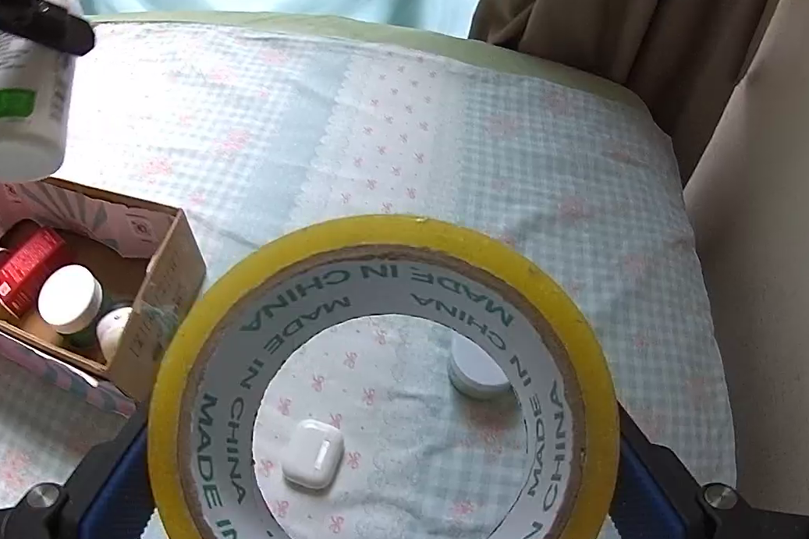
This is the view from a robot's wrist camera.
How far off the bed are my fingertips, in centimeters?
28.6 cm
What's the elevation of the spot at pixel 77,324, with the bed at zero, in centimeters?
4.7 cm
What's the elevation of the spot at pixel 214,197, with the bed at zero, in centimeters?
0.0 cm
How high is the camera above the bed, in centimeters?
41.4 cm
